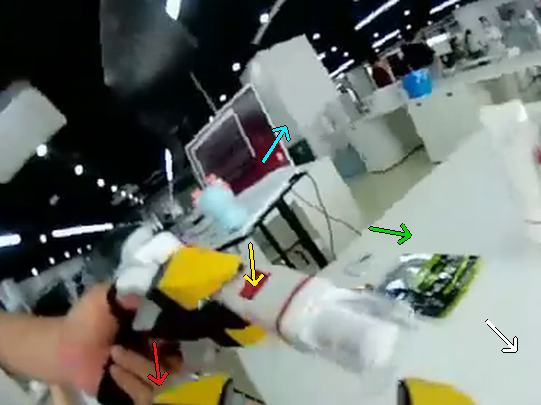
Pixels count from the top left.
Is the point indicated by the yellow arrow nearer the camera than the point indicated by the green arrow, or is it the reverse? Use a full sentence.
Comparing the point indicated by the yellow arrow and the point indicated by the green arrow, the smaller distance from the camera belongs to the point indicated by the yellow arrow.
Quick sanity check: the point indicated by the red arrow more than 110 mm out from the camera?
Yes
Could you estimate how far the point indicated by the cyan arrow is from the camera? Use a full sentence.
The range from the camera to the point indicated by the cyan arrow is 5020 mm.
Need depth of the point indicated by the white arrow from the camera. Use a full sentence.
As far as I can tell, the point indicated by the white arrow is 188 mm from the camera.
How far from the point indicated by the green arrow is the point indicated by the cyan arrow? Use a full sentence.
The point indicated by the cyan arrow and the point indicated by the green arrow are 4690 mm apart.
